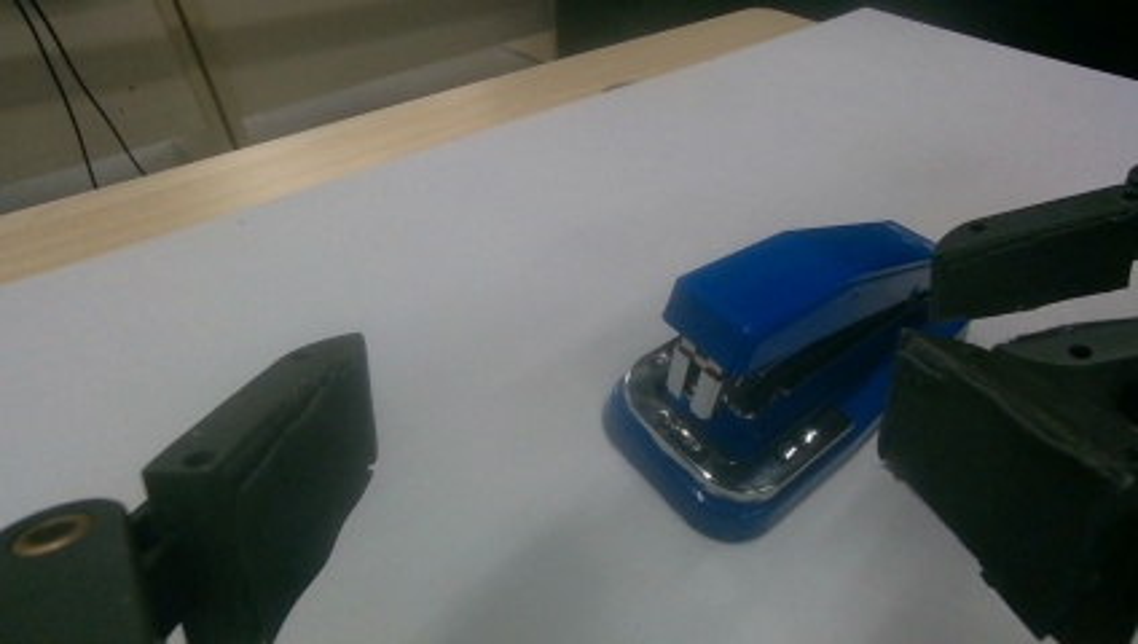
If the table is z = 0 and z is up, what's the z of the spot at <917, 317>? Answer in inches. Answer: 0.6 inches
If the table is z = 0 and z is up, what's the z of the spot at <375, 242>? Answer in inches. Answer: 0.0 inches
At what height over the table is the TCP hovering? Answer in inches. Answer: 2.4 inches
